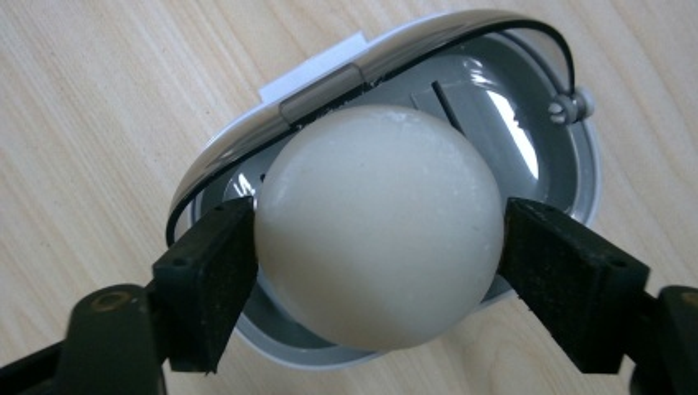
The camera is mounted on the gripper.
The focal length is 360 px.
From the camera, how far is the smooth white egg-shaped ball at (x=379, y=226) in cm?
7.4
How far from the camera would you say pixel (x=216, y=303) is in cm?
7.0
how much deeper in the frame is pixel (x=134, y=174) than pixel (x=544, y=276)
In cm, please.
8.7
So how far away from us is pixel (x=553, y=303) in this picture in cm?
7.6
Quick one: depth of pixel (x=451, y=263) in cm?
7.6
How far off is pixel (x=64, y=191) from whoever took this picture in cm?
16.9
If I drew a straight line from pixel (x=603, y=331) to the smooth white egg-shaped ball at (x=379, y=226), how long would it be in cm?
4.7
